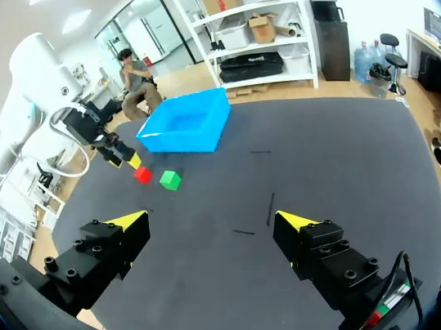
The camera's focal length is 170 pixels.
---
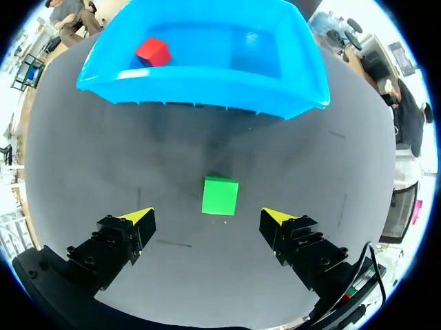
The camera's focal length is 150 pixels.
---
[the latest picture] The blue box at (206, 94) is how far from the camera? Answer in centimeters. 11.7 centimetres
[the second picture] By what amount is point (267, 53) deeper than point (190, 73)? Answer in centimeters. 6.9 centimetres
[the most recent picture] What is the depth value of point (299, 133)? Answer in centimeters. 15.3 centimetres
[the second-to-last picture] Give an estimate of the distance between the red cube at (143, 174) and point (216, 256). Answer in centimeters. 27.0 centimetres
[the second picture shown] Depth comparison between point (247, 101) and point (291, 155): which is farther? point (291, 155)
